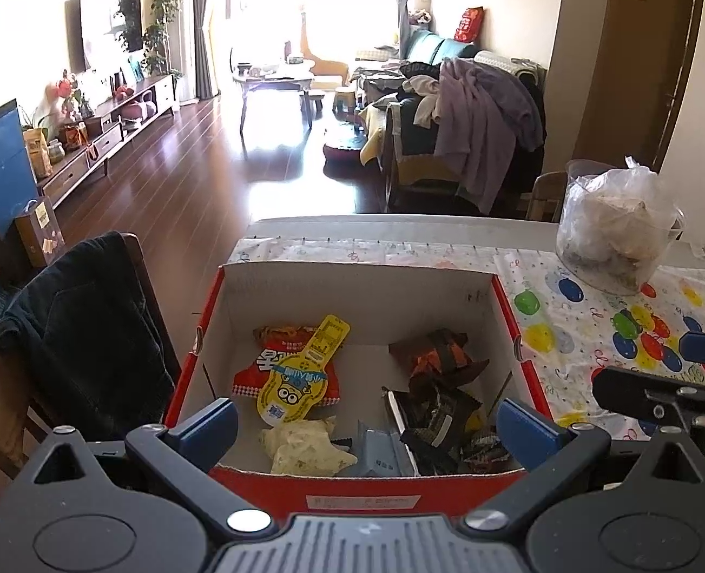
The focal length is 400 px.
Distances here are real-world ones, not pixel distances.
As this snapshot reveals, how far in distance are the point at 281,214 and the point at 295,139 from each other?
1.269 meters

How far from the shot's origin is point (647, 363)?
43.6 centimetres

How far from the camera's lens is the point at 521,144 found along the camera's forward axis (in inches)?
73.42

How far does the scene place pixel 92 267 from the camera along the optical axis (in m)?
0.529

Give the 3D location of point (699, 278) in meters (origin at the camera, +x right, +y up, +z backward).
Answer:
(0.711, 0.026, -0.607)

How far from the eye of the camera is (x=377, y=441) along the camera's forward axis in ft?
1.100

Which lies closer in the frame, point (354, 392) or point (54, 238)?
point (354, 392)

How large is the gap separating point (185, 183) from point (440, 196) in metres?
1.666

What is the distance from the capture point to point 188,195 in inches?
93.78

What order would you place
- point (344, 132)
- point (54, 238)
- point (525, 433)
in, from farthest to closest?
point (344, 132)
point (54, 238)
point (525, 433)

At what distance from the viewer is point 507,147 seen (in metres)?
1.834

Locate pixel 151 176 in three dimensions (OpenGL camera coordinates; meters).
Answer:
(-1.473, 0.816, -2.644)

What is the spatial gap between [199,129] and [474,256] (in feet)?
11.694

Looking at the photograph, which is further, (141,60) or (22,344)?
(141,60)

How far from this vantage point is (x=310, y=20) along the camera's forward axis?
150.08 inches

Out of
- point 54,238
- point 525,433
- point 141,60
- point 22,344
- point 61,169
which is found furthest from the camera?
point 141,60

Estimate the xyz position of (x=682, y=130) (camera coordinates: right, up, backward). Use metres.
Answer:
(1.109, 0.551, -0.960)

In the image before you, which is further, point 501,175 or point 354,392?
point 501,175

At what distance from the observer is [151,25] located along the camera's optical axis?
3.141 m

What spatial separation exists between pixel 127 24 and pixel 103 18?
1.695 ft

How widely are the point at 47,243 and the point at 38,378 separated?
1.798 m

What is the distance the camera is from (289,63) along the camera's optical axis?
350.3 centimetres

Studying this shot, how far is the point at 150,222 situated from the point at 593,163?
223.3 centimetres
